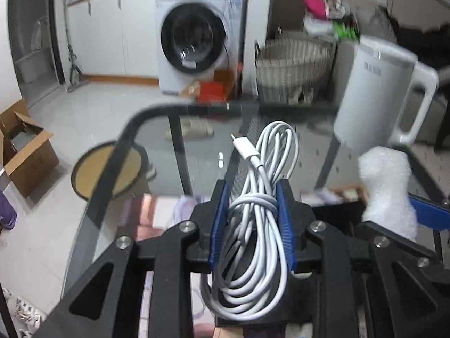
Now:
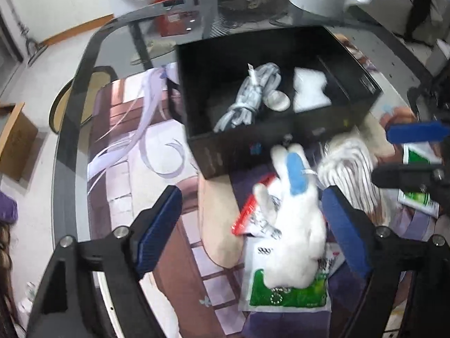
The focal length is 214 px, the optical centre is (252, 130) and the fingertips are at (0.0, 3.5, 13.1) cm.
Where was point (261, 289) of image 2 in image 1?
out of view
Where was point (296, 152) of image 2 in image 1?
[306, 337]
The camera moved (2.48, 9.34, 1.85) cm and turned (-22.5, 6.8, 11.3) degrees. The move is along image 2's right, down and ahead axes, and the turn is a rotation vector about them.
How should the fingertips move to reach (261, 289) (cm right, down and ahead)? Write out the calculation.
Match in image 1: out of view, so can't triangulate
Depth ≈ 13.8 cm
Right of the camera ≈ 0.7 cm
Down from the camera ≈ 12.8 cm
From the fingertips = (right, down, depth) - fingertips = (0.7, 12.8, 13.8) - (0.0, 3.5, 13.1) = (0.7, 9.3, 0.7) cm
Between the fingers? no
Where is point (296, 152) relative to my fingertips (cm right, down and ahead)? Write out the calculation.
Match in image 1: (306, 337)
Lens distortion: too large to triangulate
Depth ≈ 16.5 cm
Right of the camera = (x - centre x) * depth / focal length = (296 - 252) * 16.5 / 214 = 3.4 cm
Down from the camera = (y - centre y) * depth / focal length = (152 - 130) * 16.5 / 214 = 1.7 cm
From the fingertips = (right, down, depth) - fingertips = (3.4, 1.7, 16.5) - (0.0, 3.5, 13.1) = (3.4, -1.8, 3.4) cm
Between the fingers? no
